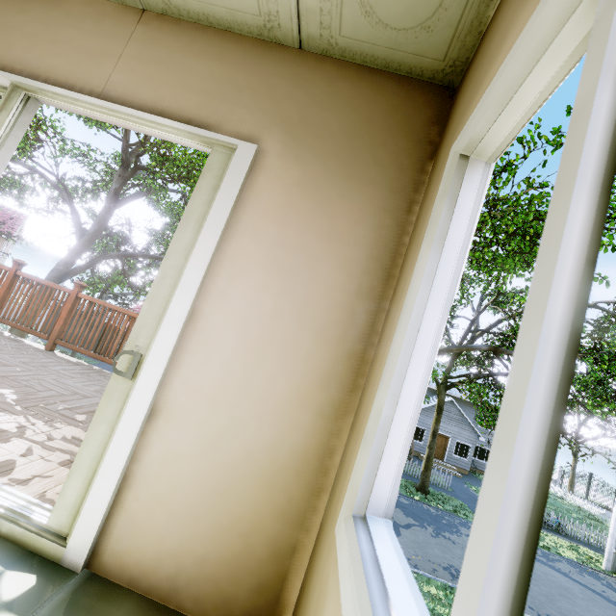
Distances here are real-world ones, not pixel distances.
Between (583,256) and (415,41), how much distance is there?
167cm

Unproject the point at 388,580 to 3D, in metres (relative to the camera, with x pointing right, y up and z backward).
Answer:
(0.16, -0.53, -0.60)

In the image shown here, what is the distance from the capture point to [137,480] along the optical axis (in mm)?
1392

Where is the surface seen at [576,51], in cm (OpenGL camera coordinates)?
(57, 55, -66)

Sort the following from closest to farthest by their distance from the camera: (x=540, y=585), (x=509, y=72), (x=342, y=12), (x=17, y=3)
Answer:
(x=509, y=72)
(x=342, y=12)
(x=17, y=3)
(x=540, y=585)

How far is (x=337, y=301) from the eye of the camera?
150 centimetres

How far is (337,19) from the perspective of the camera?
1546mm

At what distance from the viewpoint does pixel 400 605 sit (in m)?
0.54

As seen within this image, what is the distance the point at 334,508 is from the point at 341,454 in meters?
0.26

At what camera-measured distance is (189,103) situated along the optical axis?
1.73 meters

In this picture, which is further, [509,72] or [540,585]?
[540,585]

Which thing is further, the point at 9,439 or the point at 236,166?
the point at 9,439

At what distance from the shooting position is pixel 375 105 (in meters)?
1.68

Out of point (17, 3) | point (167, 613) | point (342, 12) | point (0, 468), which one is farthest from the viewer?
point (17, 3)

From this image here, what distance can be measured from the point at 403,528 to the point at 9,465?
14.5 meters

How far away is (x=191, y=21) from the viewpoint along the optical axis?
1.83 m

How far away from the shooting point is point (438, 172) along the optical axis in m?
1.35

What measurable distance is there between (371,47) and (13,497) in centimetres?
290

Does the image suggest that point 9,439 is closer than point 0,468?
No

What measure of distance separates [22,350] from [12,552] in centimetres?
384

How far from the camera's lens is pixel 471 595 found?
0.37 meters

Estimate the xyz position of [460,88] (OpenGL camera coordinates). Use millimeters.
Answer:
(763, 1100, -1540)

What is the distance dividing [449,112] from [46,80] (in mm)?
2297
